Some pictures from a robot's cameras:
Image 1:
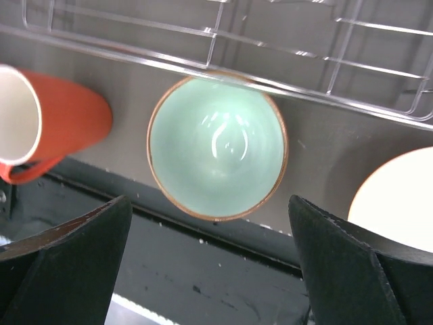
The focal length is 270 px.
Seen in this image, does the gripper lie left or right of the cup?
right
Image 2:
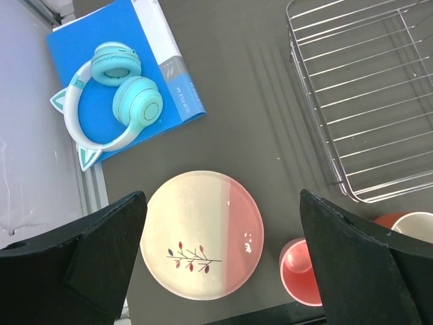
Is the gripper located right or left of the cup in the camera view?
left
